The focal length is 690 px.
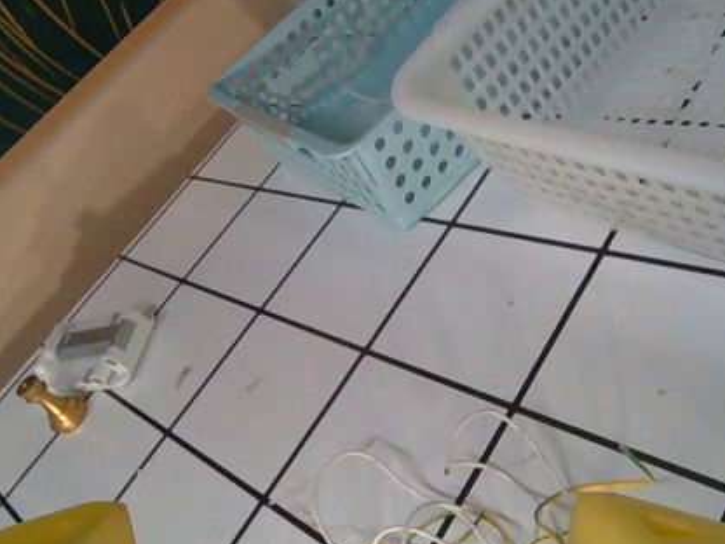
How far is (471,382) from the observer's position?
35.4 centimetres

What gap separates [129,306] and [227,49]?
1.064 feet

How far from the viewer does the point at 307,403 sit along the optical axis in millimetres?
396

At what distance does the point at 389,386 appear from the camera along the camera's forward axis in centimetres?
37.7

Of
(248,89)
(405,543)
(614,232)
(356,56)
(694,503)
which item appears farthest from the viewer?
(356,56)

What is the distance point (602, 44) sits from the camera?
435mm

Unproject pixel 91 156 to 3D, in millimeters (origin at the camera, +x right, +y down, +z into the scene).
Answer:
(-260, -111, 648)

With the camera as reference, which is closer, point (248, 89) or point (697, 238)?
point (697, 238)

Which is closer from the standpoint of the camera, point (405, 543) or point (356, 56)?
point (405, 543)

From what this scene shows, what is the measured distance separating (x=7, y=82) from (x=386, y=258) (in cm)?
38.6

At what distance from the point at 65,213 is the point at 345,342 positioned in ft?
1.208

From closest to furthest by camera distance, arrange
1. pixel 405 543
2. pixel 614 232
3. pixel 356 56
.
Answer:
pixel 405 543 < pixel 614 232 < pixel 356 56

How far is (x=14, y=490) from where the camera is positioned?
465mm

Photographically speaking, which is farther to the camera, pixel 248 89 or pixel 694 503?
pixel 248 89

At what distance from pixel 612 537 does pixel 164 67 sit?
2.258ft

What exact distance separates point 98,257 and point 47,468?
0.260 meters

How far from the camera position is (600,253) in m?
0.370

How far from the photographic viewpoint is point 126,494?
0.414 meters

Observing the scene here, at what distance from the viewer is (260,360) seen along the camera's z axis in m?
0.436

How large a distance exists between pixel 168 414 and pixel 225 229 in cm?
16.9

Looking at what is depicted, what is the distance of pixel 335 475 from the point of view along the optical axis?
355 mm

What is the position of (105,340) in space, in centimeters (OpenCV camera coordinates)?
(-18.5, 5.0, 48.6)

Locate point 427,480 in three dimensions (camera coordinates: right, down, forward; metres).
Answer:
(0.031, 0.100, 0.330)
